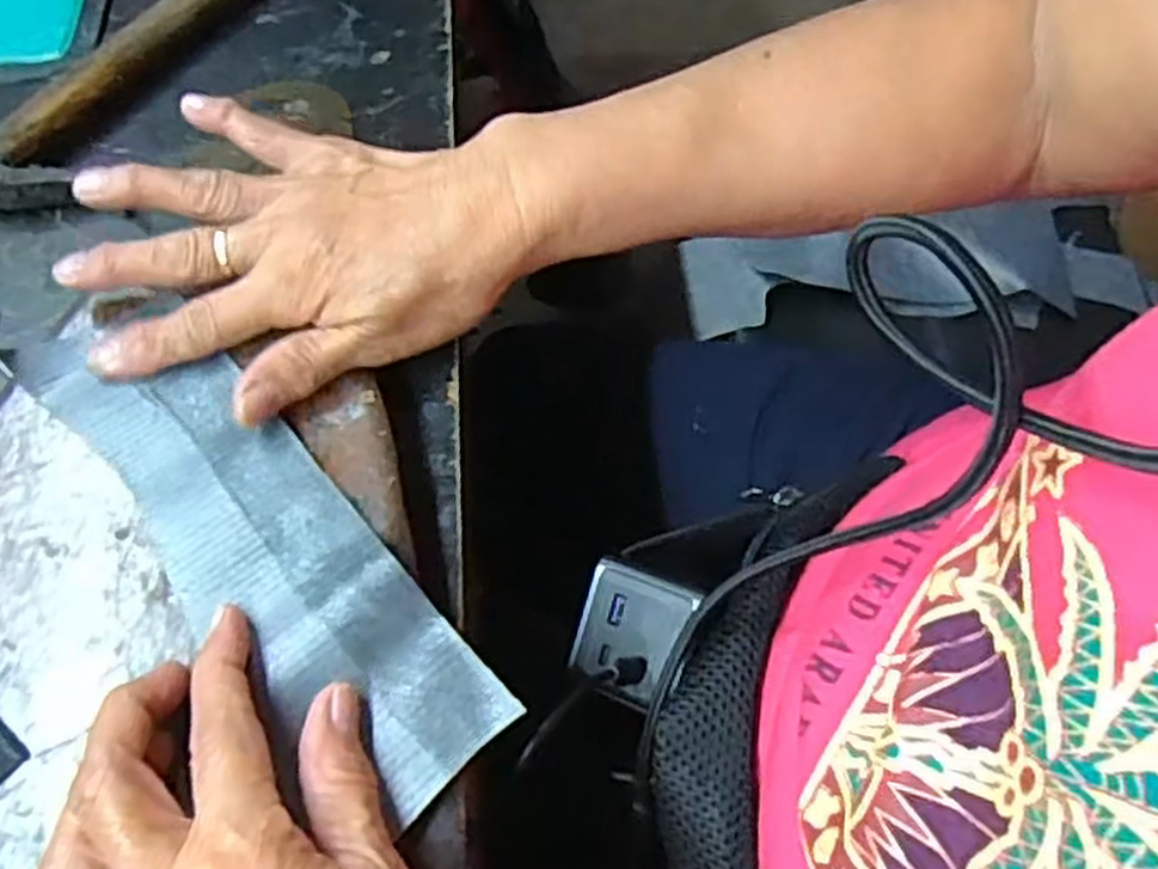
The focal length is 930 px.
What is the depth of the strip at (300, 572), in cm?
31.6
